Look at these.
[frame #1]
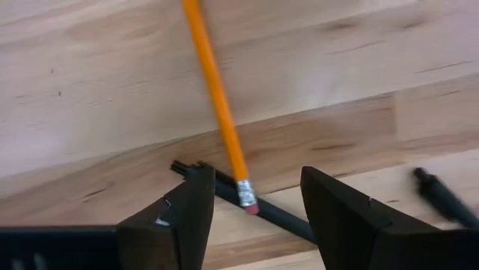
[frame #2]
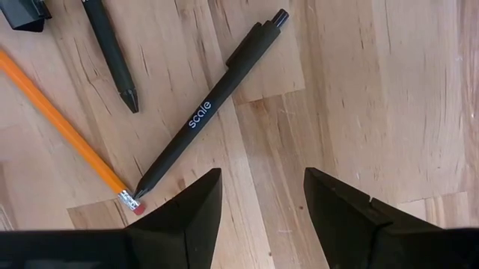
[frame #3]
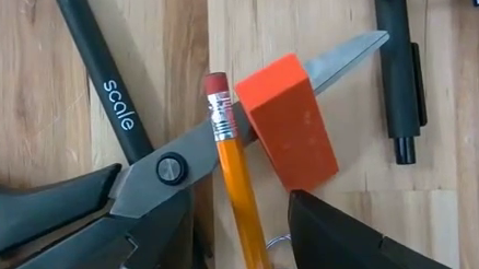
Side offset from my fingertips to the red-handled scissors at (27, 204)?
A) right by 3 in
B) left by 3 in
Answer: B) left by 3 in
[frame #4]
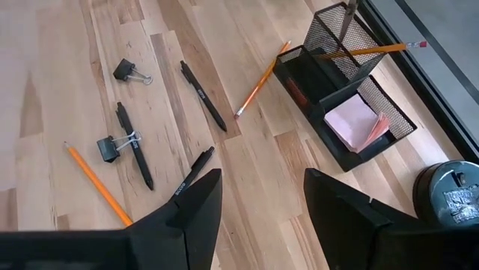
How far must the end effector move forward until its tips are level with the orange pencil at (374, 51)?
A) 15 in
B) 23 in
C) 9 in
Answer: C) 9 in
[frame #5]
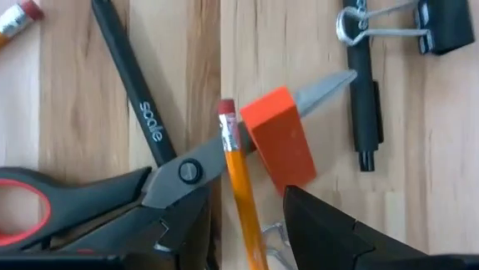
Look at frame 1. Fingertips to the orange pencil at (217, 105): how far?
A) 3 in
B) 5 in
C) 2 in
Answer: C) 2 in
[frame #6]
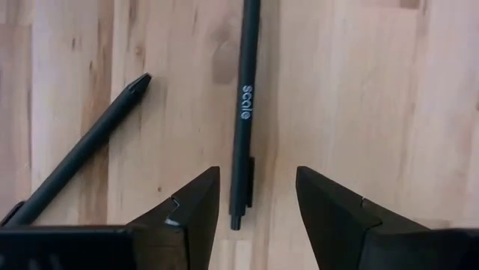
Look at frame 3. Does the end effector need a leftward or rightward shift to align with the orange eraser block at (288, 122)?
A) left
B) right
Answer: B) right
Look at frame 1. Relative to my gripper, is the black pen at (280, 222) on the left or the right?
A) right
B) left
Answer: A) right
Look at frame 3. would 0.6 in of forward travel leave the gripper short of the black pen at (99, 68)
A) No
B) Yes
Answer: B) Yes
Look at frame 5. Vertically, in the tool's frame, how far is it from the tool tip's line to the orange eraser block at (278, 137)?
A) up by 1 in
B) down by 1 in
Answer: A) up by 1 in
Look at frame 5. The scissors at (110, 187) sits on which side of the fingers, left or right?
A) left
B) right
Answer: A) left
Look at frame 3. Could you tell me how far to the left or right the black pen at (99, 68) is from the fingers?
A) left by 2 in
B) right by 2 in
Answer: A) left by 2 in
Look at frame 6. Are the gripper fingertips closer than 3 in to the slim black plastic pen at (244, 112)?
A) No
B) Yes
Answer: B) Yes
